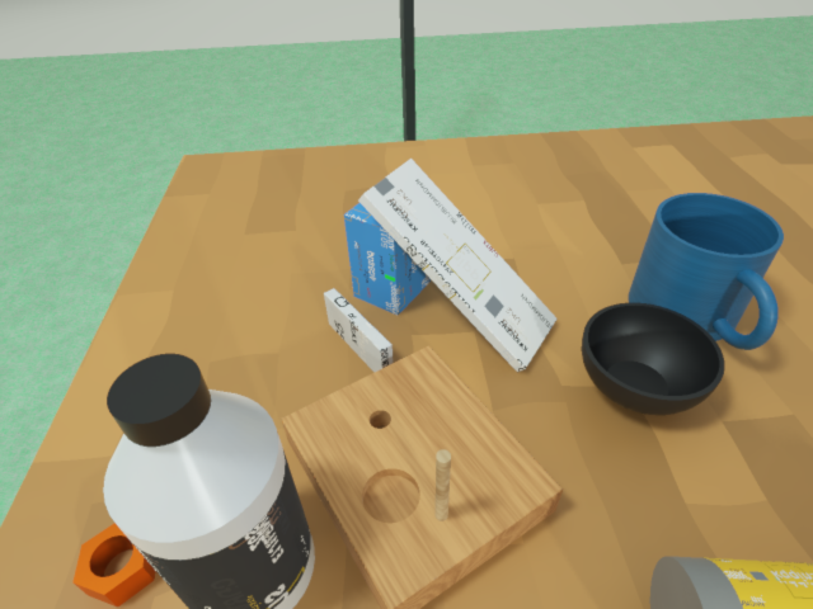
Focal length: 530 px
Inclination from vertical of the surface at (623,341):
40 deg
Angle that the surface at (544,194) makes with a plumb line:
90 deg
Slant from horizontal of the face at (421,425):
0 deg
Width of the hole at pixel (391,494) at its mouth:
1.2 inches
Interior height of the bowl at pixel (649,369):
1.4 inches
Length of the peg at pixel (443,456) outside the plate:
2.1 inches
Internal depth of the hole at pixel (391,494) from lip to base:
0.3 inches
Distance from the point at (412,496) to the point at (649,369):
7.4 inches
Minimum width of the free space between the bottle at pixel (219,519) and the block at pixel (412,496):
0.5 inches
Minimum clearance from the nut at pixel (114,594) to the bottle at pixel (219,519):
0.6 inches
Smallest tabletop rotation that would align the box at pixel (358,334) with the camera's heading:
35 deg
